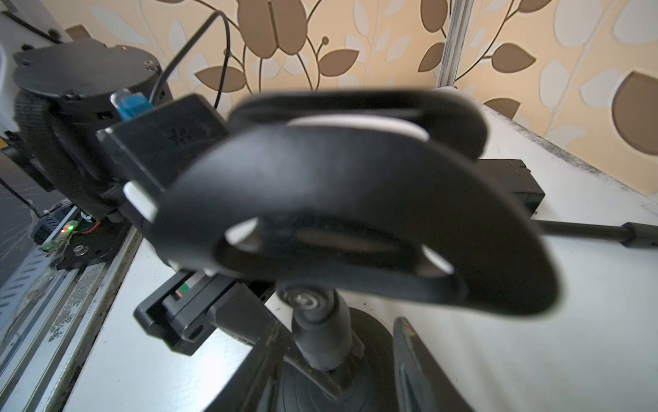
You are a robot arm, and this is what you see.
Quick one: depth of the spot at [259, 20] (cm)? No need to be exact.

Around 52 centimeters

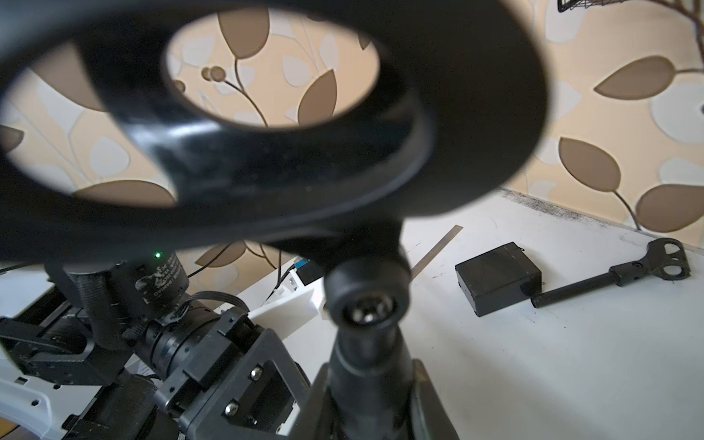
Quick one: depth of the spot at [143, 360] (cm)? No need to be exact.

Around 23 centimeters

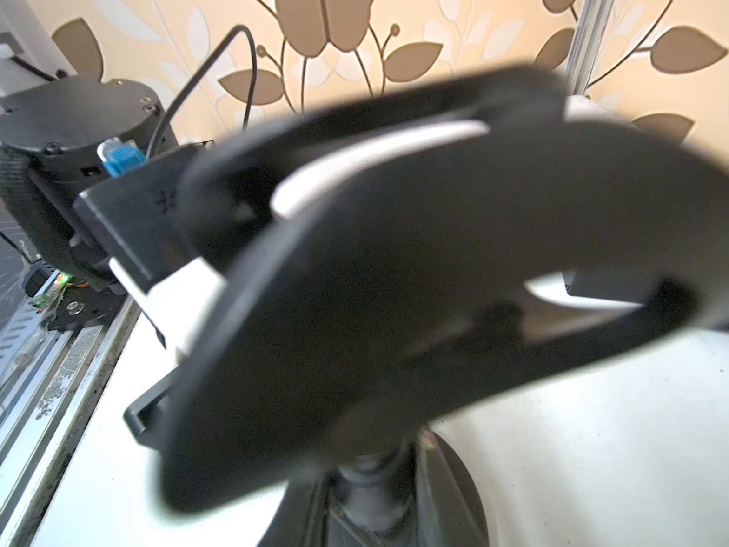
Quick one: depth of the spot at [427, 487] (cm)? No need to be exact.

Around 7 centimeters

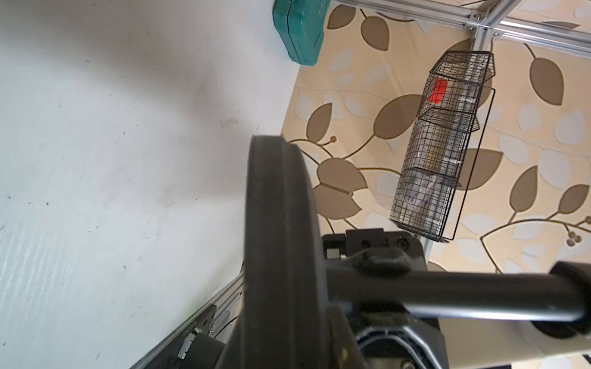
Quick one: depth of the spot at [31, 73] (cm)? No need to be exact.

Around 15 centimeters

